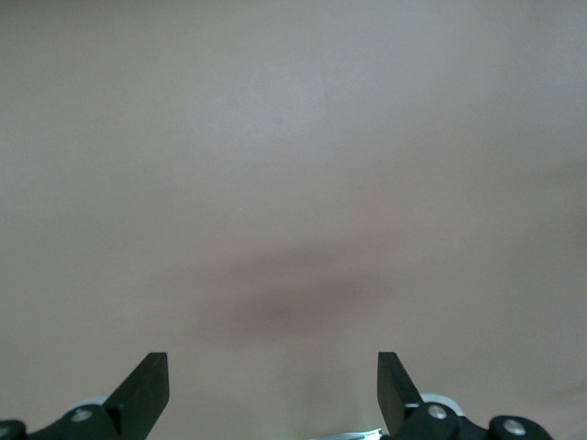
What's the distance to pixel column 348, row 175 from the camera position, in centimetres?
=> About 59.8 cm.
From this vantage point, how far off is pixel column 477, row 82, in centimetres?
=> About 57.8 cm.
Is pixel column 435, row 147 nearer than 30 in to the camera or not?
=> Yes.
